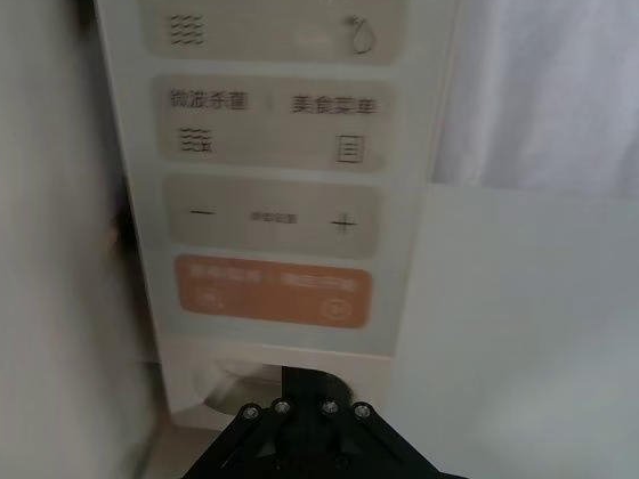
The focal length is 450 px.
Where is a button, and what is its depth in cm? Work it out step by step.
Pixel: (261, 216)
Edge pixels: (166, 209), (378, 223)
Apparent span = √((378 − 166)² + (223 − 209)²) = 212 px
Real span ≈ 5.8 cm
Depth = focal length × real span / apparent span = 450 × 5.8 / 212 = 12.3 cm
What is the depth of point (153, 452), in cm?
17.8
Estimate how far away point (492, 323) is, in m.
0.25
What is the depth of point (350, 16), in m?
0.10
